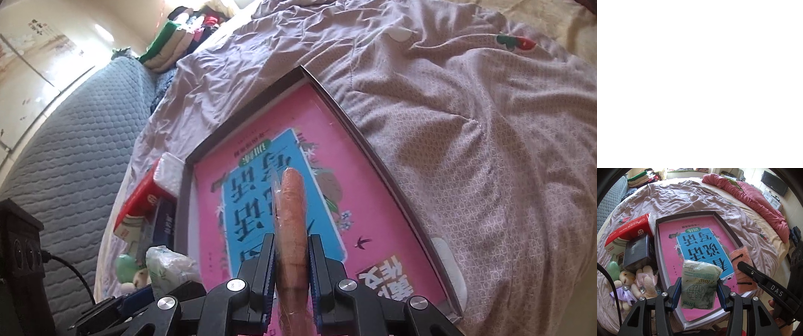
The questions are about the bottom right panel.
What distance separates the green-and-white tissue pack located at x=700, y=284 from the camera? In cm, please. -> 9.7 centimetres
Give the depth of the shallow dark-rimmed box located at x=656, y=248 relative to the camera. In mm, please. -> 163 millimetres
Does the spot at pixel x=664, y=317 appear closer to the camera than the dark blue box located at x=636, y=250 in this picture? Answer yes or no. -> Yes
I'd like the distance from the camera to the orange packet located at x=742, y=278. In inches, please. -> 5.3 inches
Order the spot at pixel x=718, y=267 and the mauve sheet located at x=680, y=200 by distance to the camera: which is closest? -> The spot at pixel x=718, y=267
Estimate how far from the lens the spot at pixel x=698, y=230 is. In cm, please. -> 24.3 centimetres
